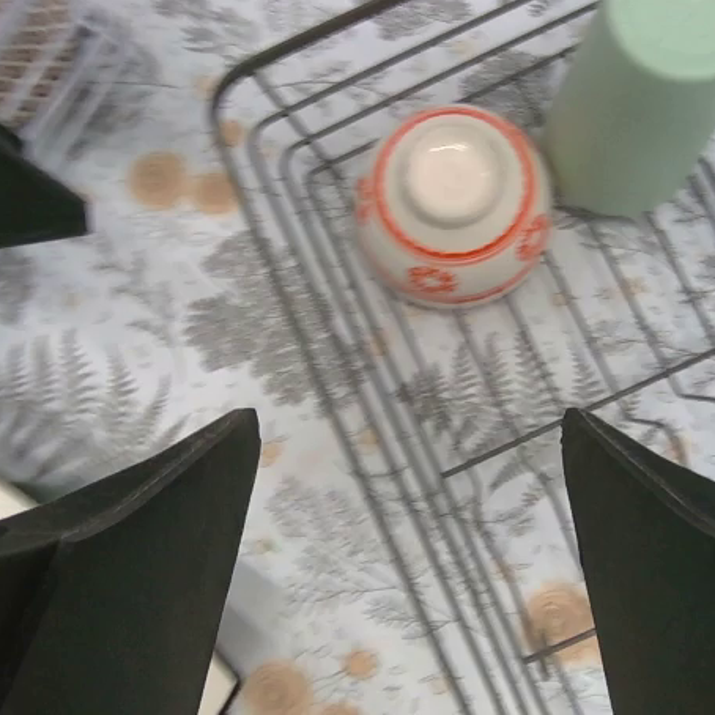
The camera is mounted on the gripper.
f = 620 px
Q: Hey, the gripper's getting a bit close to the pale green cup — which way should it scoot sideways to back off?
A: left
Q: If the flower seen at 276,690 were picked up and set down at the pale green cup, which way would it have moved across the image: left or right?
A: right
Q: Where is the bowl seen at 454,188 vertically in the frame compared to the flower, up or down?
A: up
Q: Imagine sliding the pale green cup seen at 674,38 to where the bowl seen at 454,188 is: how far left/right, up/down and forward/back does it go, by the camera's axes? In centimetres, please. Count right and down and forward as positive.
A: (-7.4, 3.5, 7.5)
Q: Relative to the pale green cup, is the flower farther from or closer to the camera?
A: farther
